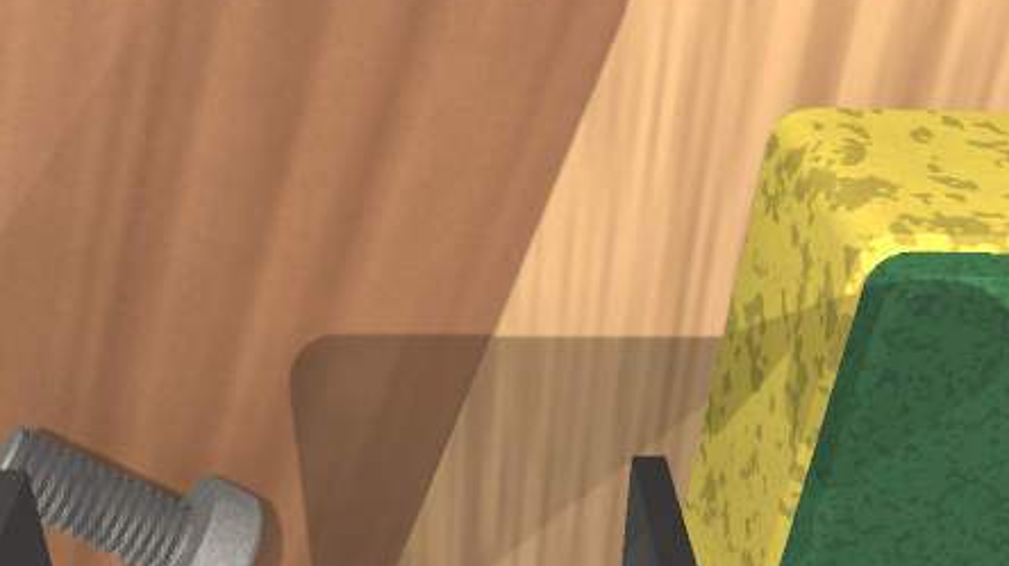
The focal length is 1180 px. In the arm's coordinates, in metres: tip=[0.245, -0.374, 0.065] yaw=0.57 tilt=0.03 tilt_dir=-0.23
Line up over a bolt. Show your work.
Bolt: at (146, 528)
Going straight down, the gripper lands at: (339, 359)
Offset right in the image ~ -0.024 m
Offset up in the image ~ -0.015 m
Image right, in the arm's axes = (cos(yaw), sin(yaw)) = (cos(0.57), sin(0.57)) = (0.842, 0.540)
Image up, in the arm's axes = (-sin(yaw), cos(yaw)) = (-0.540, 0.842)
Move = offset right * image right + offset up * image up = -0.024 * (0.842, 0.540) + (-0.015) * (-0.540, 0.842) = (-0.012, -0.026) m
Target = tip + move = (0.245, -0.374) + (-0.012, -0.026) = (0.233, -0.400) m
Length of the move = sqrt((-0.012)**2 + (-0.026)**2) = 0.029 m
Lined up before moving (within 0.02 m)? 0.029 >= 0.02, so no
